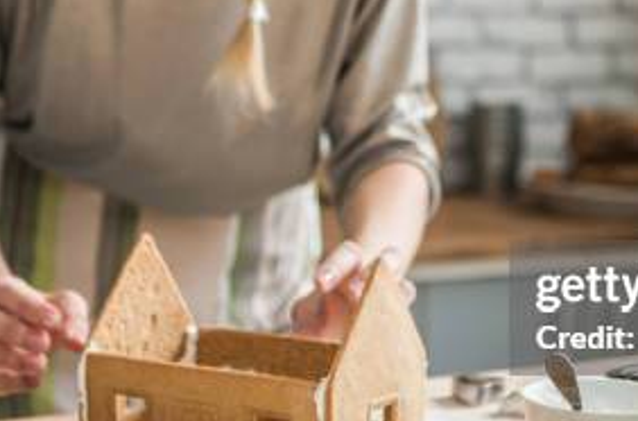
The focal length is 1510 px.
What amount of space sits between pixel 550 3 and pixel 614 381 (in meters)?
2.75

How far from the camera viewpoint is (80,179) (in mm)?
1887

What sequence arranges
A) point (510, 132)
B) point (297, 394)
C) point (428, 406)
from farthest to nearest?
1. point (510, 132)
2. point (428, 406)
3. point (297, 394)

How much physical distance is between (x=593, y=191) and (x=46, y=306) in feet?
7.33

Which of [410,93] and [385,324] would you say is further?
[410,93]

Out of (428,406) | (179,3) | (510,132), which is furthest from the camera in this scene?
(510,132)

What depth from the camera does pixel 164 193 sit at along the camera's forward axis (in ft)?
6.15

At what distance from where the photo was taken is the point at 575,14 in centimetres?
394

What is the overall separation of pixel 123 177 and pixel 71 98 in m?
0.12

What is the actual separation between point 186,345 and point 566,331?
368 millimetres

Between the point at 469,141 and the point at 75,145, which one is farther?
the point at 469,141

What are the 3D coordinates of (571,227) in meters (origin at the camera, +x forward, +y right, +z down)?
(3.25, 0.55, 0.04)

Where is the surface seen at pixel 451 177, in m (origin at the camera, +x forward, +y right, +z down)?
(3.78, 0.33, -0.08)

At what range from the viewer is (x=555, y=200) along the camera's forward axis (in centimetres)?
341

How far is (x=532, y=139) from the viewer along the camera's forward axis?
12.9ft

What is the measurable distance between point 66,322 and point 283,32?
62 centimetres

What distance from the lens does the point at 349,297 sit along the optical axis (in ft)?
4.64

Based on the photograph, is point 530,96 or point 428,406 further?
point 530,96

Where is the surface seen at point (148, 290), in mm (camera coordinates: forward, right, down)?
(1355, -152, 71)

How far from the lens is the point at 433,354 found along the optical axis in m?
3.01

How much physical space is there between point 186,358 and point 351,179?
462 mm

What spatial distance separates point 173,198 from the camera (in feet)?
6.17

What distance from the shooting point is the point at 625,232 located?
129 inches
